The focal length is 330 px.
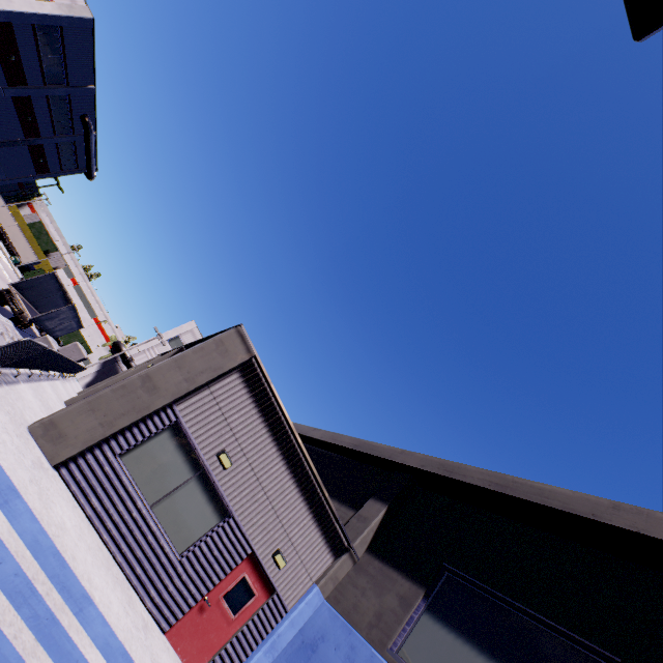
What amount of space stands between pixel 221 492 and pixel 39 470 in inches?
161

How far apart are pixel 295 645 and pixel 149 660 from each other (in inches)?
186

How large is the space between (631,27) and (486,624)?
11356mm

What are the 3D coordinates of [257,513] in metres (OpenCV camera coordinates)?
(-2.10, 5.15, 9.38)

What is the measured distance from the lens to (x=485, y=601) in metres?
8.27

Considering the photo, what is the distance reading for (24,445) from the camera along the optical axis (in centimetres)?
605

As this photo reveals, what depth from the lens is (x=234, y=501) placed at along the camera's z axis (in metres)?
9.07

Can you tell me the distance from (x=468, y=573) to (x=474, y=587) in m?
0.35

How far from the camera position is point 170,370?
27.3 feet

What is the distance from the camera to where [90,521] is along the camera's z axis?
7301mm

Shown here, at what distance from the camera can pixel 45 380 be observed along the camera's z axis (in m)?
12.0

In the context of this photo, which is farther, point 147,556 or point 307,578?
point 307,578

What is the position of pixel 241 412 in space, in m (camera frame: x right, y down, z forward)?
(-2.55, 2.32, 9.45)

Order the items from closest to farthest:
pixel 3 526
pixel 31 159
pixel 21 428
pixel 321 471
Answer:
pixel 3 526, pixel 21 428, pixel 321 471, pixel 31 159

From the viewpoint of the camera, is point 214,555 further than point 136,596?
Yes

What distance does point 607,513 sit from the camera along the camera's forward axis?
7.88m

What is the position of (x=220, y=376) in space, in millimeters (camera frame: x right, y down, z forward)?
(-3094, 1252, 9211)

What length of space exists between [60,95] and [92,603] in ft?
151

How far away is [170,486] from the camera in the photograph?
8352 millimetres

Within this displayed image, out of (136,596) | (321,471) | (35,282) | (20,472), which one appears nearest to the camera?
(20,472)

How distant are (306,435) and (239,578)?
398 inches

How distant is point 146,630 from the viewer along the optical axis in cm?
682
